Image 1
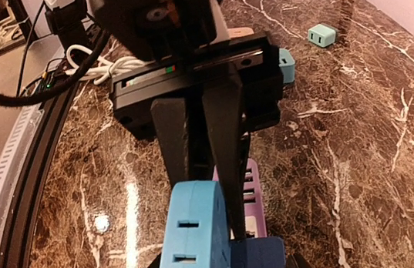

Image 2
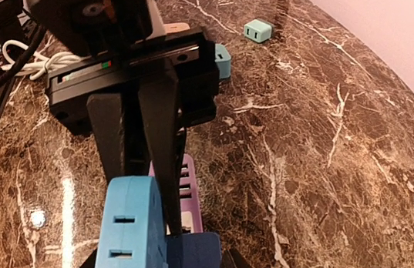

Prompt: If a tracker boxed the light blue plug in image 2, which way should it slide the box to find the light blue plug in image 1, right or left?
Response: Right

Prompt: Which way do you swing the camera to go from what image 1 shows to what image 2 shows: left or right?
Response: Right

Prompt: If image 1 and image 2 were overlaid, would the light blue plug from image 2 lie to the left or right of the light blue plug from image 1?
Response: Left

